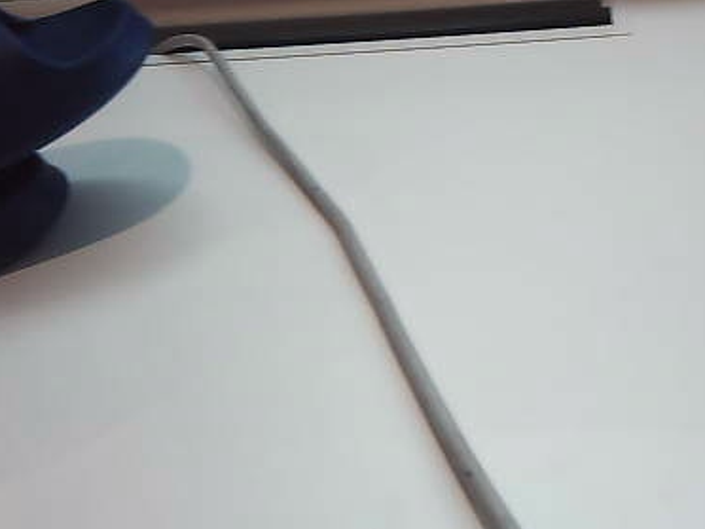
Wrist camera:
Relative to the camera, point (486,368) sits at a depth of 0.292 m.
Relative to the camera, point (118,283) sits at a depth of 0.377 m.
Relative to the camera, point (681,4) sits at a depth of 0.530 m.
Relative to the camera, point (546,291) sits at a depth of 0.320 m.
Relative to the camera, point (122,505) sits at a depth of 0.274 m.
